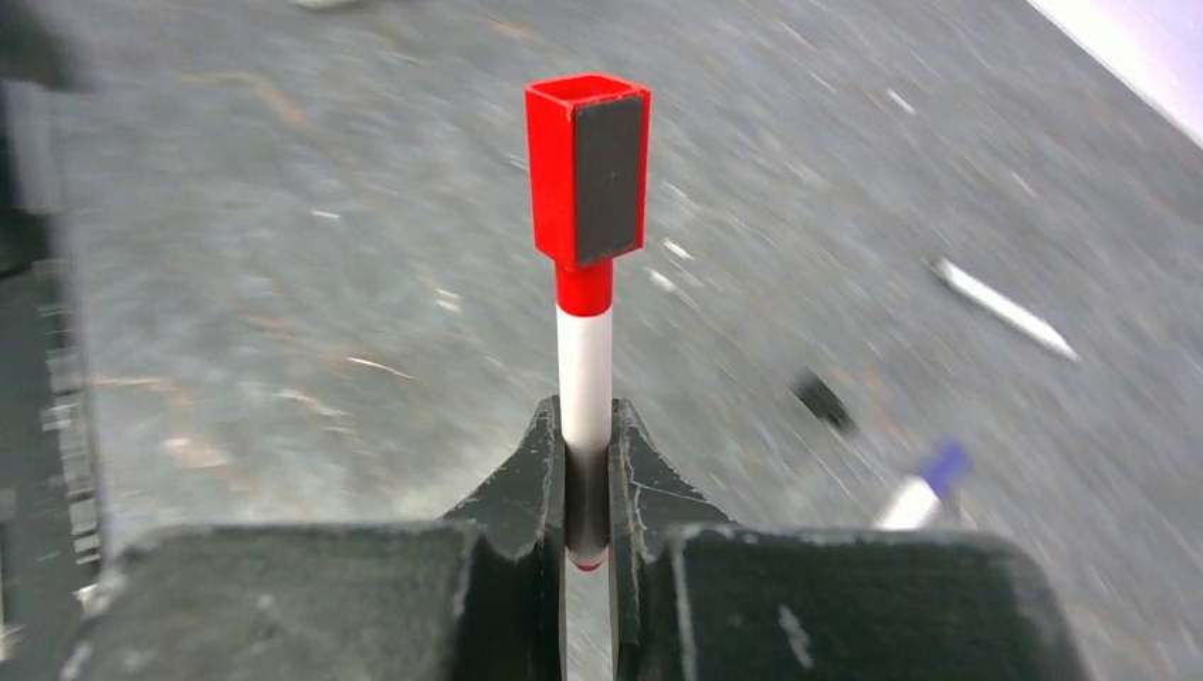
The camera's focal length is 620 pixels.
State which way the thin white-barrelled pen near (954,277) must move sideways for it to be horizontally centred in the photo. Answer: left
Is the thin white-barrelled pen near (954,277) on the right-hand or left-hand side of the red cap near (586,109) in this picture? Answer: right
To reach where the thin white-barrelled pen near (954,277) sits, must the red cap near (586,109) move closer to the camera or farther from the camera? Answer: farther
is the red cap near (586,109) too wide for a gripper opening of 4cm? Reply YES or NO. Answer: NO
